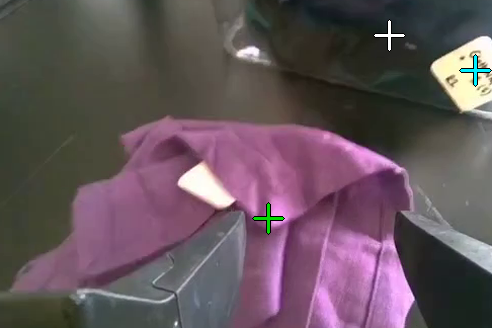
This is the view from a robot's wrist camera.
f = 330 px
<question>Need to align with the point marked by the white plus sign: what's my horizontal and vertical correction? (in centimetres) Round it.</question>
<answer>Slide 5 cm right and 6 cm up.</answer>
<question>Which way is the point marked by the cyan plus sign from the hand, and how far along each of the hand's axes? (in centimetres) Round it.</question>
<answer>The fingertips need to go 10 cm right, 4 cm up and 11 cm forward.</answer>
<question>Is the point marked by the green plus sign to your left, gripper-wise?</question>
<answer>Yes</answer>
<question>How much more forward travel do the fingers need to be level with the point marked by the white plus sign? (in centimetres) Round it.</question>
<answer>I'd say 12 cm.</answer>
